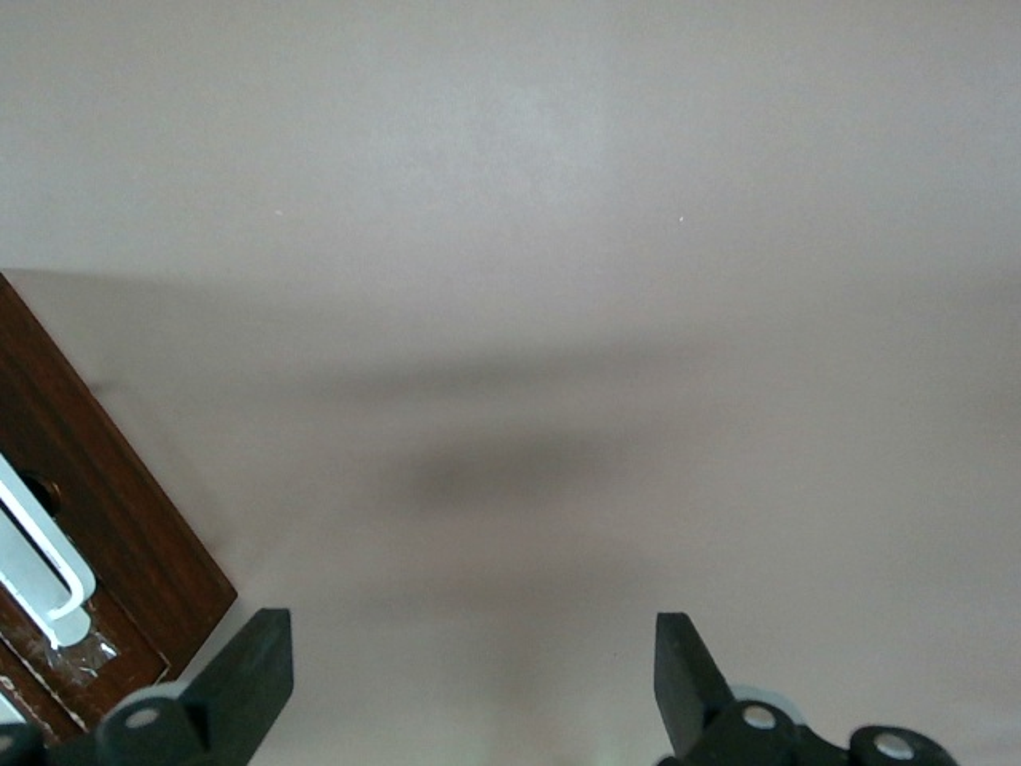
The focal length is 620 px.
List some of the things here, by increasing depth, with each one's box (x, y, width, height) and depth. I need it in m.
1. white plastic handle: [0, 453, 96, 195]; 0.369 m
2. dark brown wooden box: [0, 276, 236, 466]; 0.512 m

